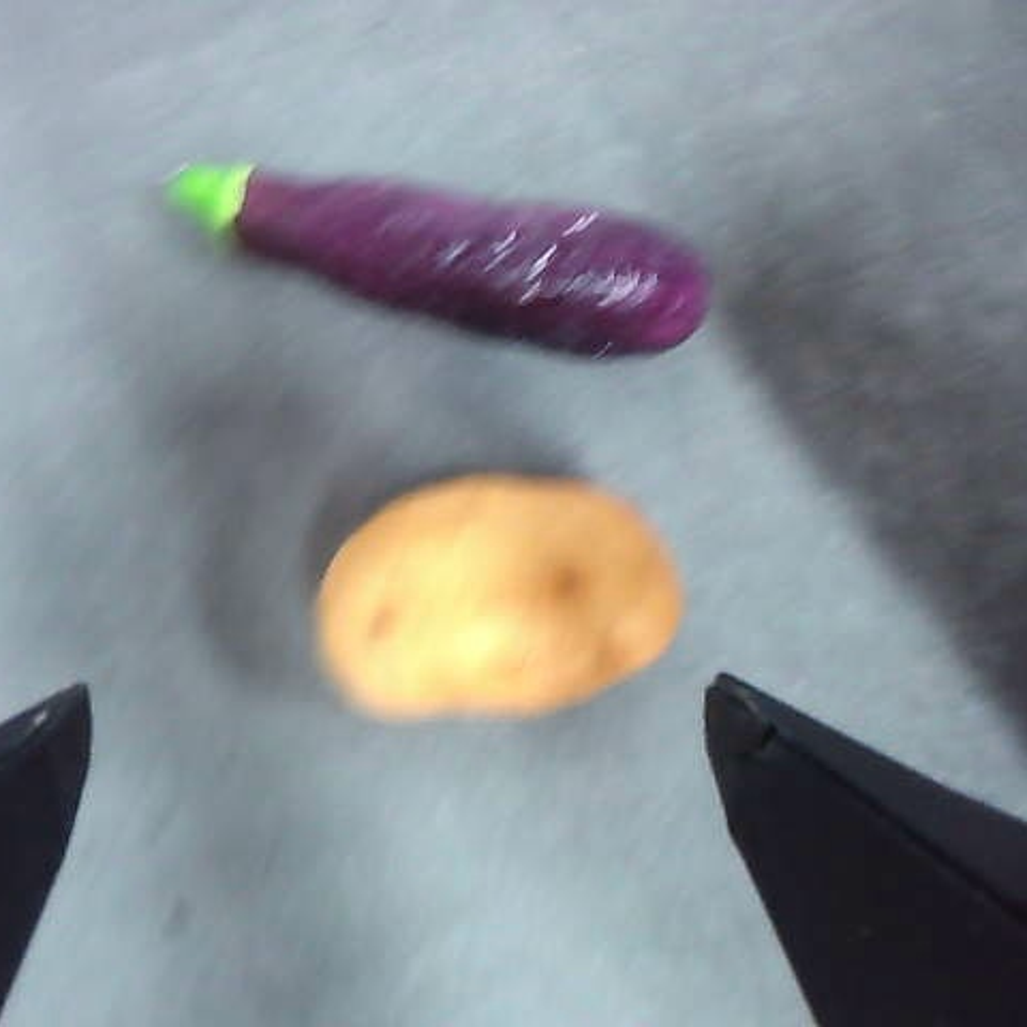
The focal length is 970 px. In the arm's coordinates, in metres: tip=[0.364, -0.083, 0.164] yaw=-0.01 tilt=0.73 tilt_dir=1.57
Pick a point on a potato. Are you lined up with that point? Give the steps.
Potato: pixel (499, 593)
Going straight down, the gripper lands at: (409, 807)
Offset right in the picture: about 0.023 m
Offset up in the picture: about 0.045 m
Picture right, in the arm's axes = (cos(yaw), sin(yaw)) = (cos(-0.01), sin(-0.01)) = (1.000, -0.010)
Picture up, in the arm's axes = (-sin(yaw), cos(yaw)) = (0.010, 1.000)
Move = offset right * picture right + offset up * picture up = 0.023 * (1.000, -0.010) + 0.045 * (0.010, 1.000) = (0.023, 0.045) m
Goal = tip + move = (0.364, -0.083) + (0.023, 0.045) = (0.387, -0.038) m
Distance to move = sqrt(0.023^2 + 0.045^2) = 0.051 m
Lined up (within 0.02 m)? 0.051 >= 0.02, so no
